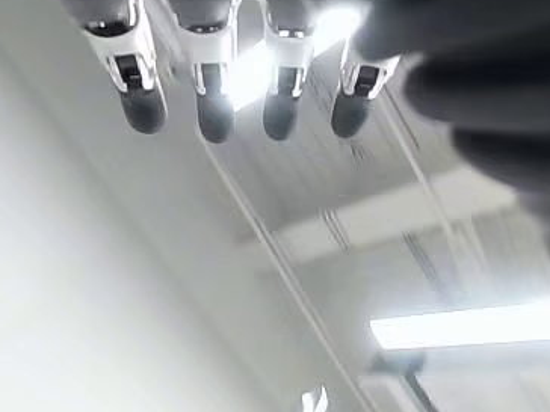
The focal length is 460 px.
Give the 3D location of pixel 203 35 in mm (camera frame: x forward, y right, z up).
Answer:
(134, -21, 51)

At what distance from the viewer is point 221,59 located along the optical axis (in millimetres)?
150

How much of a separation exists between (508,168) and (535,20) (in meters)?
0.04

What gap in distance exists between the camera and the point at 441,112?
0.251 feet

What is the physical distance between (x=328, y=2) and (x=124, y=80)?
9.3 cm

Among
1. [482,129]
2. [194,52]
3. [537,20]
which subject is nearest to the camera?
[537,20]

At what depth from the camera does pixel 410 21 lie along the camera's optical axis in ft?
0.20

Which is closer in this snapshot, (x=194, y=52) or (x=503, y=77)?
(x=503, y=77)

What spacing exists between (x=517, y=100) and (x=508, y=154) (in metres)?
0.02

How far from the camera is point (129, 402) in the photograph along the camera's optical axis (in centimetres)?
205.1

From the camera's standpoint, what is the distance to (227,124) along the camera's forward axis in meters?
0.18

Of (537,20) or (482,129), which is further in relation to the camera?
(482,129)

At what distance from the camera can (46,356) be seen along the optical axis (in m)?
1.89

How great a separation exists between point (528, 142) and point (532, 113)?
13 mm

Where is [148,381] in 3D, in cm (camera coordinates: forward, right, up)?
(212.2, -56.2, -77.8)

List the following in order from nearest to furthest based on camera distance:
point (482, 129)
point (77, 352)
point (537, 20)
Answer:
point (537, 20) → point (482, 129) → point (77, 352)

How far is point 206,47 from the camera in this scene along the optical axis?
0.472 ft

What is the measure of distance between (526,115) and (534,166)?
0.057ft

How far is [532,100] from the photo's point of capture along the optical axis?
0.195 feet

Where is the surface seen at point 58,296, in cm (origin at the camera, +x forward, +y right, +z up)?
(195.6, -89.4, -36.9)

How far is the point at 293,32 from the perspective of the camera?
0.443 feet

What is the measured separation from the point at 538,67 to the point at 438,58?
0.63 inches
